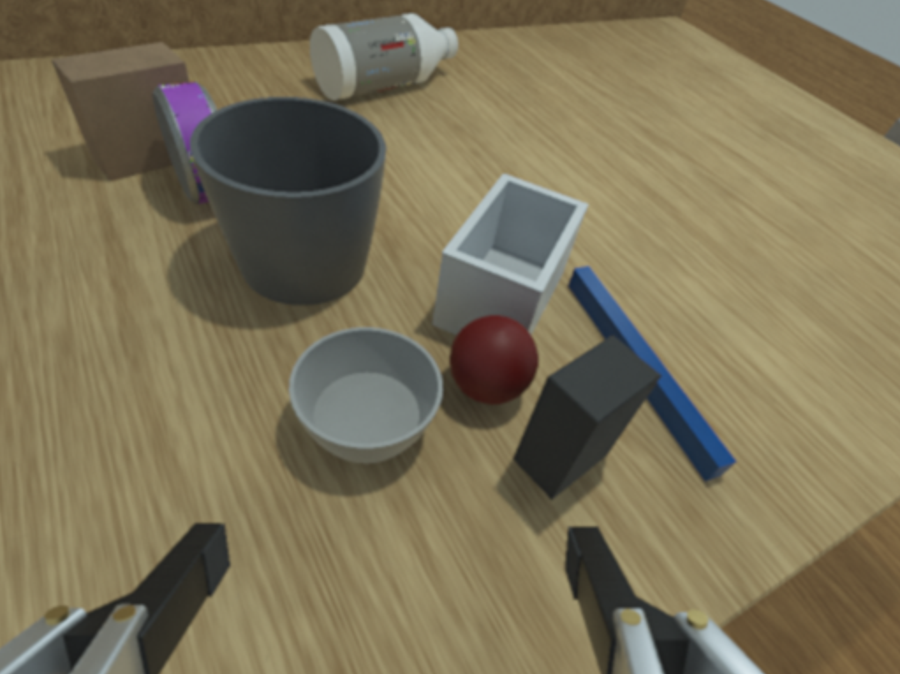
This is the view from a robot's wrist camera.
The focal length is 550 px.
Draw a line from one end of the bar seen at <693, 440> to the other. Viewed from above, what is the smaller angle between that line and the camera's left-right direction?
69°.
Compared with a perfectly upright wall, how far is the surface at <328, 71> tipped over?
0°.
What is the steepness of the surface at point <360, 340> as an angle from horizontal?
78°.
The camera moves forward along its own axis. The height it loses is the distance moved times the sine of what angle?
47°.
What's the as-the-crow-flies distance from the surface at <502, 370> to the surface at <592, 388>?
64 millimeters.
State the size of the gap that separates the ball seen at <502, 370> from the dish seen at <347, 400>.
13 millimeters.
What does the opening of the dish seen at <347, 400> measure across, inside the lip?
81 millimeters.
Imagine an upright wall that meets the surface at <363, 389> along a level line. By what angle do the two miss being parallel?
90°.
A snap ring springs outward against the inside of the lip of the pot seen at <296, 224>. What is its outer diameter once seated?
110 millimeters.
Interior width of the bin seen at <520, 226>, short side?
55 millimeters.
